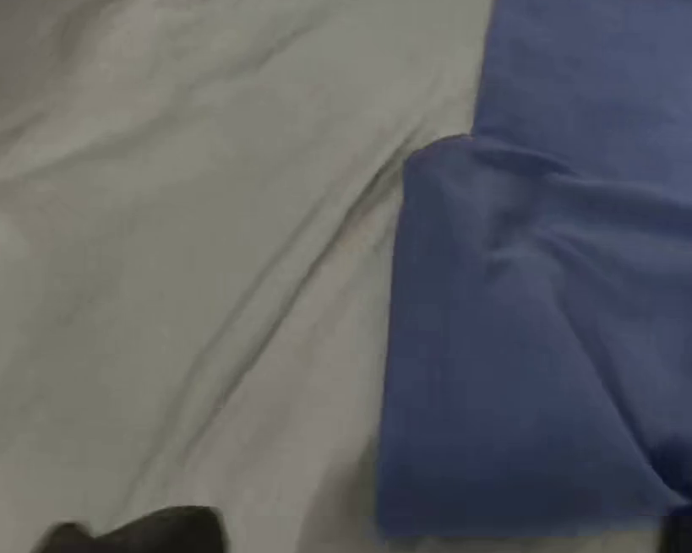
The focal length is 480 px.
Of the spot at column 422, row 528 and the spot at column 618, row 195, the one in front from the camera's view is the spot at column 422, row 528.
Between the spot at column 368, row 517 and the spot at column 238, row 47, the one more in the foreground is the spot at column 368, row 517.
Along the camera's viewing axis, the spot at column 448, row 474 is 5.1 in out.
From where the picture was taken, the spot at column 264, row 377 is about 5.8 in away.
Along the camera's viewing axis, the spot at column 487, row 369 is 5.6 in out.
